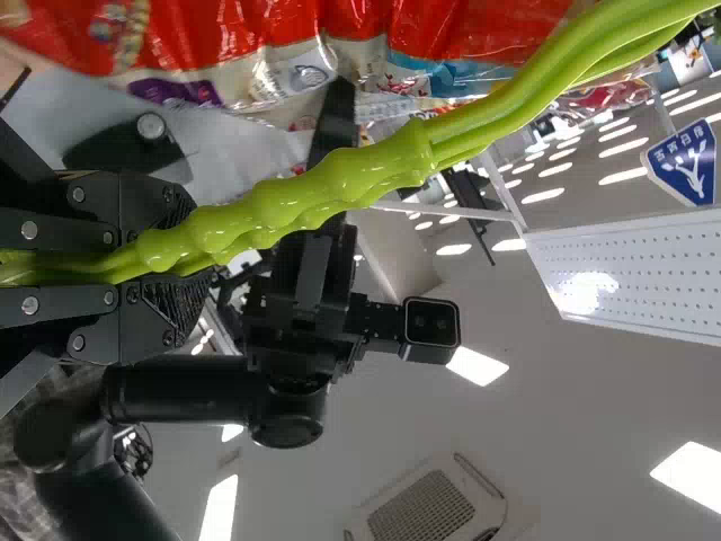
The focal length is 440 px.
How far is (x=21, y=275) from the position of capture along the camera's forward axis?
0.12 meters

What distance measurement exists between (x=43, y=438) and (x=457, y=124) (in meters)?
0.54

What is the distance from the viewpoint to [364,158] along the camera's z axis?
11.8 centimetres

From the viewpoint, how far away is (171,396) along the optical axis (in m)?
0.43

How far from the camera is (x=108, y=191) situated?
0.14 m

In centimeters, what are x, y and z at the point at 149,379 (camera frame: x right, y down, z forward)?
(-21.0, 11.3, 43.9)

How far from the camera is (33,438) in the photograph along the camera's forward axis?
46.2cm

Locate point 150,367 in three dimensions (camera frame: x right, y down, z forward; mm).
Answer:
(-211, 103, 443)

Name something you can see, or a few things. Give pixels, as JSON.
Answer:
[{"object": "green handles", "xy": [327, 186]}]

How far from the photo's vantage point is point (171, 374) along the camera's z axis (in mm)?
438

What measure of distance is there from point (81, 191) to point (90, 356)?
0.166 ft

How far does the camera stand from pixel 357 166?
11.8cm

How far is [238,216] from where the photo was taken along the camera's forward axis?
126 mm
